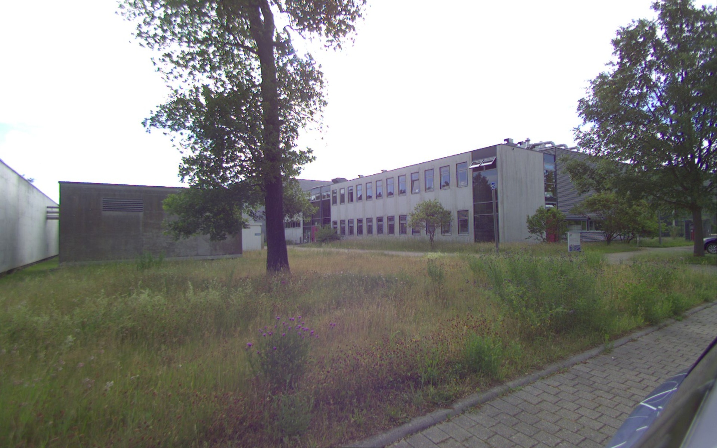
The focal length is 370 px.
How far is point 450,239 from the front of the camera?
32.8m

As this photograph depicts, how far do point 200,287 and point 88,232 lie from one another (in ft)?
43.2

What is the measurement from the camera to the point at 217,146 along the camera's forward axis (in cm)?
1059

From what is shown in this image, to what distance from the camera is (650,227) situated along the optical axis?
94.1 feet

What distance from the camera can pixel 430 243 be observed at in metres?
30.2

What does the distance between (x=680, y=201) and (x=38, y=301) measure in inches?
894

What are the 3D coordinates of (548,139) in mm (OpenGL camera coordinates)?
(18520, 7298, -35220)

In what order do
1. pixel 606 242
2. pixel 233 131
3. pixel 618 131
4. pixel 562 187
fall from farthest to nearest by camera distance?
pixel 562 187, pixel 606 242, pixel 618 131, pixel 233 131

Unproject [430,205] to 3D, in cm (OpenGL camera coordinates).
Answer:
(637, 114, -3076)

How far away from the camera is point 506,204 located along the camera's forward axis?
93.4 ft

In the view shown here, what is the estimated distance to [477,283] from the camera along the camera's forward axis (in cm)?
828

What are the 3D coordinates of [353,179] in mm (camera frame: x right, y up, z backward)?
(-40, 4813, -45360)

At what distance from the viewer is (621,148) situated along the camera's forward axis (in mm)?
16299

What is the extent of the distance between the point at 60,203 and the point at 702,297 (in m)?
23.0

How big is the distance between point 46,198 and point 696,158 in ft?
130

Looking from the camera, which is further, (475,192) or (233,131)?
(475,192)

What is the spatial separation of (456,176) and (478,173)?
1853 mm

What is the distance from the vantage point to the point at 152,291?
8.19m

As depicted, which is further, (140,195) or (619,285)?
(140,195)

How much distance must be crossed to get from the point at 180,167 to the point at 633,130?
2142 centimetres

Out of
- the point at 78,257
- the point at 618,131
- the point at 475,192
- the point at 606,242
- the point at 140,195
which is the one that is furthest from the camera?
the point at 475,192

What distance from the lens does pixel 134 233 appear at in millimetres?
18975

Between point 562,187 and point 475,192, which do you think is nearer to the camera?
point 475,192
